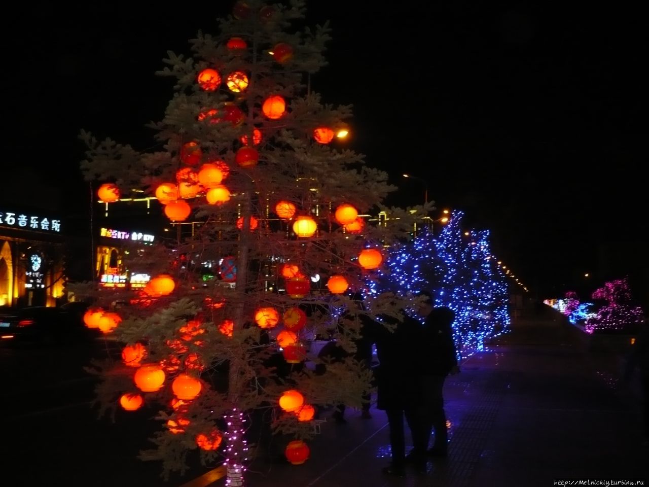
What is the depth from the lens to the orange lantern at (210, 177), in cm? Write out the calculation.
Edge pixels: (197, 175), (224, 175)
Physical span across the view ≈ 18.4 cm
Span in pixels = 224 - 197 = 27 px
Focal length ≈ 720 px
Depth = focal length * physical span / span in pixels = 720 * 18.4 / 27 = 490.7 cm
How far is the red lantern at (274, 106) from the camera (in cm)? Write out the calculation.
Edge pixels: (274, 95), (274, 119)
Physical span across the view ≈ 17.6 cm
Span in pixels = 119 - 95 = 24 px
Depth = focal length * physical span / span in pixels = 720 * 17.6 / 24 = 528.0 cm
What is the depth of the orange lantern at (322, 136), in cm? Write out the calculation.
Edge pixels: (313, 135), (334, 135)
Physical span across the view ≈ 15.8 cm
Span in pixels = 334 - 313 = 21 px
Depth = focal length * physical span / span in pixels = 720 * 15.8 / 21 = 541.7 cm
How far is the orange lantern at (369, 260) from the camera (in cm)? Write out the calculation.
Edge pixels: (357, 258), (383, 259)
Physical span across the view ≈ 18.8 cm
Span in pixels = sqrt((383 - 357)^2 + (259 - 258)^2) = 26 px
Depth = focal length * physical span / span in pixels = 720 * 18.8 / 26 = 520.6 cm
